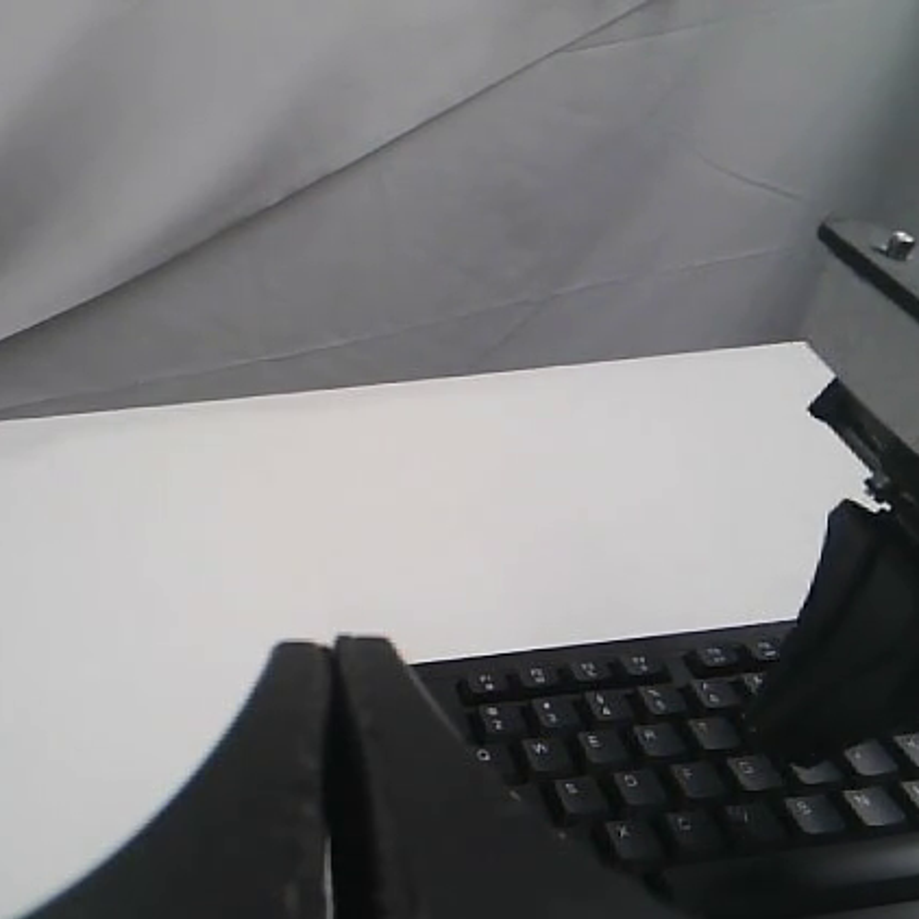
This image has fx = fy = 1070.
- the space bar lateral offset relative to the gripper: right by 6.6 in
- fingertip advance needed to reach the space bar: 6.3 in
- hand-cam up/down offset from the tool axis to the space bar: down by 5.9 in
